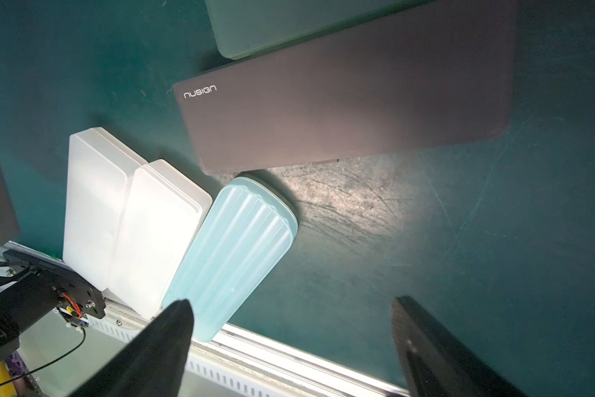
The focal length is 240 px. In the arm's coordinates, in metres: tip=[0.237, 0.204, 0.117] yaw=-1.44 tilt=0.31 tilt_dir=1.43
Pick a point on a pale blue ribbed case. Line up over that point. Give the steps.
Pale blue ribbed case: pixel (237, 244)
Where the gripper would land: (329, 196)
Error right in the image: about -0.076 m
Error up in the image: about -0.047 m
Image right, in the arm's axes = (cos(yaw), sin(yaw)) = (cos(-1.44), sin(-1.44)) = (0.130, -0.991)
Image up, in the arm's axes = (-sin(yaw), cos(yaw)) = (0.991, 0.130)
Move = error right * image right + error up * image up = -0.076 * (0.130, -0.991) + (-0.047) * (0.991, 0.130) = (-0.056, 0.069) m
New position = tip + move = (0.237, 0.204) + (-0.056, 0.069) = (0.181, 0.273) m
Length of the move = sqrt((-0.056)^2 + 0.069^2) = 0.089 m
Lined up before moving (within 0.02 m)? 0.089 >= 0.02, so no
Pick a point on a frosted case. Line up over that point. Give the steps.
Frosted case: pixel (278, 13)
Where the gripper would land: (329, 196)
Error right in the image: about -0.032 m
Error up in the image: about 0.114 m
Image right, in the arm's axes = (cos(yaw), sin(yaw)) = (cos(-1.44), sin(-1.44)) = (0.130, -0.991)
Image up, in the arm's axes = (-sin(yaw), cos(yaw)) = (0.991, 0.130)
Move = error right * image right + error up * image up = -0.032 * (0.130, -0.991) + 0.114 * (0.991, 0.130) = (0.109, 0.047) m
New position = tip + move = (0.237, 0.204) + (0.109, 0.047) = (0.346, 0.251) m
Length of the move = sqrt(0.109^2 + 0.047^2) = 0.119 m
Lined up before moving (within 0.02 m)? 0.119 >= 0.02, so no
